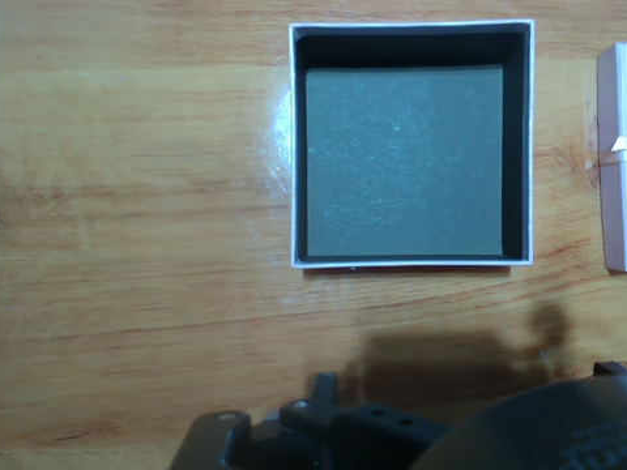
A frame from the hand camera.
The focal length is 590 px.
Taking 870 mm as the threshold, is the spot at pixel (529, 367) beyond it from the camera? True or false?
false
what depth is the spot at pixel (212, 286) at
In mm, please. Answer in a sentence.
From where the picture was taken, the spot at pixel (212, 286) is about 434 mm away.
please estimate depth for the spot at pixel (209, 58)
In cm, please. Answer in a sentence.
Relative to the camera, the spot at pixel (209, 58) sits at a depth of 43.1 cm.
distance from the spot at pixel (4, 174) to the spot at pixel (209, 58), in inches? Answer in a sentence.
The segment joining the spot at pixel (4, 174) and the spot at pixel (209, 58) has a length of 6.7 in.
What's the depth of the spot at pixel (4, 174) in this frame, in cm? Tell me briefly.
The depth of the spot at pixel (4, 174) is 44.4 cm.
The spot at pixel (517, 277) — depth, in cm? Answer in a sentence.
The estimated depth of the spot at pixel (517, 277) from the camera is 41.6 cm.
